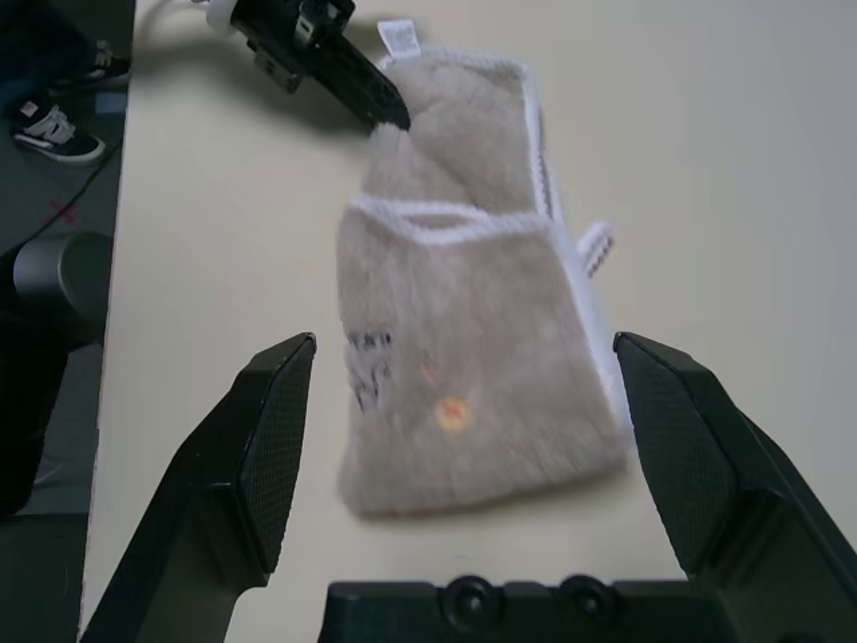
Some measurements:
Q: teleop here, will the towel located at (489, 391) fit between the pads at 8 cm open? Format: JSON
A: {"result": false}
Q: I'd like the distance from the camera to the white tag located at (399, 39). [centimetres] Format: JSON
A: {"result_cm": 38.4}
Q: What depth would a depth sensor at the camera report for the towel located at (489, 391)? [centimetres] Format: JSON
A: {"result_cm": 27.2}
